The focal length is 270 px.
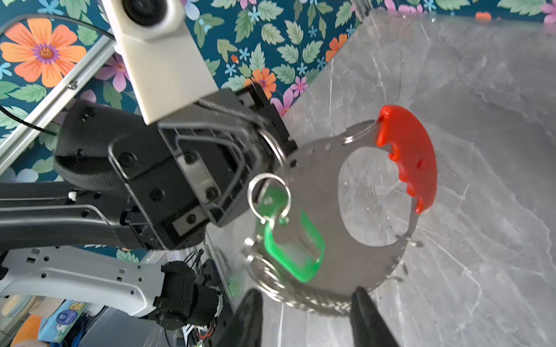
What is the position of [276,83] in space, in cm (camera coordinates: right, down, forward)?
(0.1, -25.0, 78.5)

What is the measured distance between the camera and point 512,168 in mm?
358

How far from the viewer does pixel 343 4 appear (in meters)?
0.757

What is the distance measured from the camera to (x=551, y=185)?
323 millimetres

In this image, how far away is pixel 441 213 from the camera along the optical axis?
394 mm

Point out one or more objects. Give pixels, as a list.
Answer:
- green key (295, 247)
- ring (287, 207)
- red curved segment (408, 156)

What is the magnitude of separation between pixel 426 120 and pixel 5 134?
81.0 centimetres

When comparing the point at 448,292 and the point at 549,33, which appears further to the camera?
the point at 549,33

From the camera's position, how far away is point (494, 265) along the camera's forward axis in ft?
1.087

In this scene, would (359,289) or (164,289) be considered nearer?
(359,289)

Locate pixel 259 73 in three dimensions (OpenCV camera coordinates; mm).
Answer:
(-48, -264, 749)

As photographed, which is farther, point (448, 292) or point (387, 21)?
point (387, 21)

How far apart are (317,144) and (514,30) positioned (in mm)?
572

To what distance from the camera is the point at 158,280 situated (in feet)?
1.577

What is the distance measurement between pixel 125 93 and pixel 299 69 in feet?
1.494

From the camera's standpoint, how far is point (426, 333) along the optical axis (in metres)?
0.350

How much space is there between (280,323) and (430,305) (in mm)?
242

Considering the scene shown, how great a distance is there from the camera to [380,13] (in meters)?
0.696
